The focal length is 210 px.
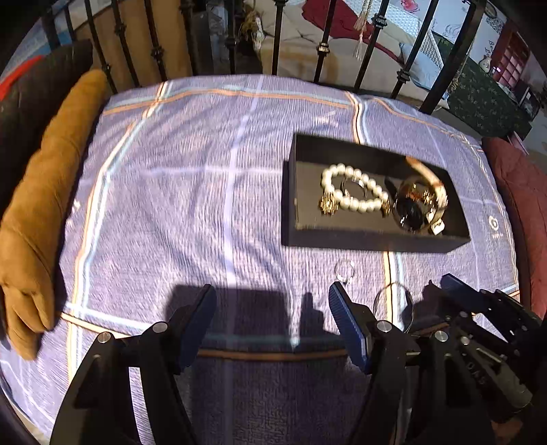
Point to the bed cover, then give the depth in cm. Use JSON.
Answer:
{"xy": [170, 192], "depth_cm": 18.1}

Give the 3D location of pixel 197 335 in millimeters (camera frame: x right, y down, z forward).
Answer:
(-34, 47, 82)

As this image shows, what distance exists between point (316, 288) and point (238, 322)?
0.066m

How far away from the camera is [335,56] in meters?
0.671

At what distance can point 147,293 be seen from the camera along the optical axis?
0.142 meters

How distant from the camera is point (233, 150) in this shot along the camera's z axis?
206 millimetres

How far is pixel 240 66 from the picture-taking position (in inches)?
45.93

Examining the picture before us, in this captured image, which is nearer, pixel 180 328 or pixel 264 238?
pixel 180 328

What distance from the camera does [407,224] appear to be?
0.186 metres

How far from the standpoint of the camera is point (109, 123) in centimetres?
22.3

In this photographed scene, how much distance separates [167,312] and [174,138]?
187mm

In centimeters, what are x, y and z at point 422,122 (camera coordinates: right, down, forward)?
(27.2, -19.7, 27.3)

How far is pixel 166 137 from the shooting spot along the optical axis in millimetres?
210

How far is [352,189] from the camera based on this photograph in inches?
7.96

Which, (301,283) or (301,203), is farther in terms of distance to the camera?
(301,203)

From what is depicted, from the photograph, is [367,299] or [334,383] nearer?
[334,383]

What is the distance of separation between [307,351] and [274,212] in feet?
0.386

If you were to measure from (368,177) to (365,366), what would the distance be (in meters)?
0.199
